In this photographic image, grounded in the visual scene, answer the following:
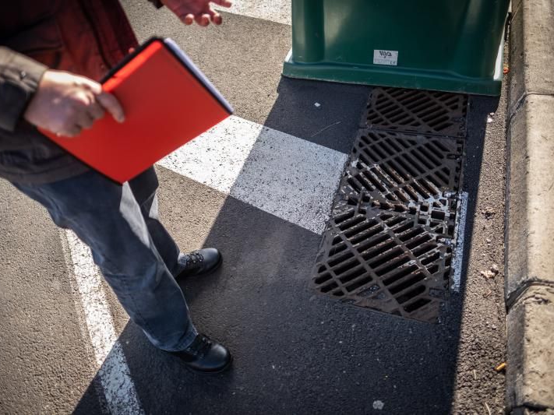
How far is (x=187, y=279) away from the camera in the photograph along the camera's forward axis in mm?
2742

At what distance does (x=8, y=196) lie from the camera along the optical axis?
343cm

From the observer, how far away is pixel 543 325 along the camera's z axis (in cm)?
217

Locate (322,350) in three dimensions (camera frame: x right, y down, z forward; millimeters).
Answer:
(227, 722, 2370)

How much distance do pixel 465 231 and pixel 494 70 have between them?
140 centimetres

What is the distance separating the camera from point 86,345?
257 centimetres

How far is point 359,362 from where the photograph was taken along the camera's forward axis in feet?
7.61

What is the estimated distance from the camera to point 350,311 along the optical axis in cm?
250

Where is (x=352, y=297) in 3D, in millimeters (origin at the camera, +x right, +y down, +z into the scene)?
(410, 490, 2556)

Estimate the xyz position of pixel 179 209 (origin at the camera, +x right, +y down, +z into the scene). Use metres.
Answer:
(-0.65, 0.01, 3.13)

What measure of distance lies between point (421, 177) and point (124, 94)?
2208 millimetres

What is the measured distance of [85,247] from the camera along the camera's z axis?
3012 millimetres

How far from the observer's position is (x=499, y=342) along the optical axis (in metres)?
2.32

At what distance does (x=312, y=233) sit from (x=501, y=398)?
1.28m

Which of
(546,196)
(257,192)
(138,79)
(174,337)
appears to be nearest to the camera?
(138,79)

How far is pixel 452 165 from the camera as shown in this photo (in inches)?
122

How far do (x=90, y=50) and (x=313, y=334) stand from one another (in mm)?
1690

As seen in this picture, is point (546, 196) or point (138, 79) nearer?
point (138, 79)

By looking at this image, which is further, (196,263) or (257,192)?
(257,192)

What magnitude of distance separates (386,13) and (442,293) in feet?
6.53

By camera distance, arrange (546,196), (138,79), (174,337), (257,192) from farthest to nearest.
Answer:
(257,192) > (546,196) > (174,337) > (138,79)

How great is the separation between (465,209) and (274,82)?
6.18ft

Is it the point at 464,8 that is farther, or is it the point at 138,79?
the point at 464,8
